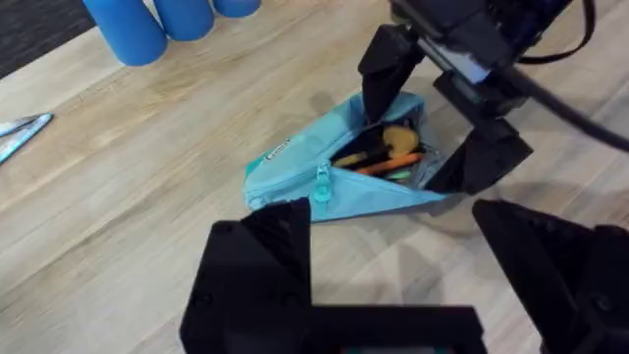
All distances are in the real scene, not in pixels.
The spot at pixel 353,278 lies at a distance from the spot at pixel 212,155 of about 22.6 cm.
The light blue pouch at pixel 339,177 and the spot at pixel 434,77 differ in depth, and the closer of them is the light blue pouch at pixel 339,177.
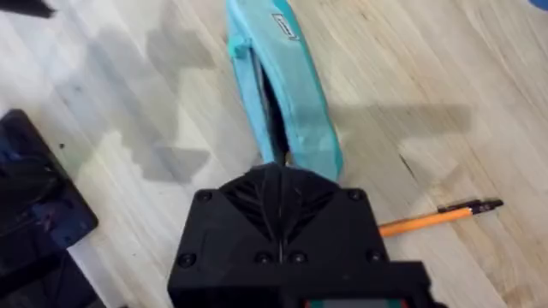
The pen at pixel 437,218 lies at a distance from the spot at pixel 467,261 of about 6.3 cm.
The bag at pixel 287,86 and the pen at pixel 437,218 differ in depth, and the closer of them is the bag.
